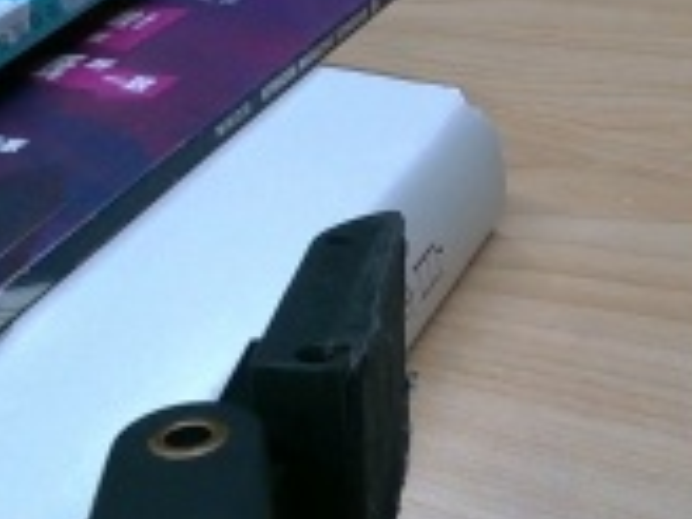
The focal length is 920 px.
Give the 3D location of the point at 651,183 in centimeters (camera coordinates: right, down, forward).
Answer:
(8.2, -2.0, 23.7)

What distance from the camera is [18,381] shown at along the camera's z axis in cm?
16.0

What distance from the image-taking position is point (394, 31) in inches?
12.76

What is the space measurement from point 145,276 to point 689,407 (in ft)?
0.36

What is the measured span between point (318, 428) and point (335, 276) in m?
0.02

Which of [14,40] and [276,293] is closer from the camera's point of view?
[276,293]

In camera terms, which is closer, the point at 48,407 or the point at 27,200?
the point at 48,407

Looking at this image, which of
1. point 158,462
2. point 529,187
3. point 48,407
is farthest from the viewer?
point 529,187

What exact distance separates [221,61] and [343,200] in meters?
0.06

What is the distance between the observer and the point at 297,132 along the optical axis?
205 millimetres

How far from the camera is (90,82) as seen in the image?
22.1 centimetres

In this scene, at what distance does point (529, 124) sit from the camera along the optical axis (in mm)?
267

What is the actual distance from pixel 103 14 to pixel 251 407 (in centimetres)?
19.8

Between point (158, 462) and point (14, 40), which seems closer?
point (158, 462)

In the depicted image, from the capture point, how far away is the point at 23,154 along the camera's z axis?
0.659 ft

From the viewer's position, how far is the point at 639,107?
265 mm

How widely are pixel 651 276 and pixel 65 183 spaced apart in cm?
13.0

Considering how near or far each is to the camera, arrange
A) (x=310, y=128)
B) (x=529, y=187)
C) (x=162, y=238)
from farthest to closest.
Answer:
(x=529, y=187) → (x=310, y=128) → (x=162, y=238)

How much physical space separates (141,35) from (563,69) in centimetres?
13.0

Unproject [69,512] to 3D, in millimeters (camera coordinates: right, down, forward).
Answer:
(-39, 36, 138)

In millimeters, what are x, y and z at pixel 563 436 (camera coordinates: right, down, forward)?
(44, 36, 179)

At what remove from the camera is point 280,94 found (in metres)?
0.22

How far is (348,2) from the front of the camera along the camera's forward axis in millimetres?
240
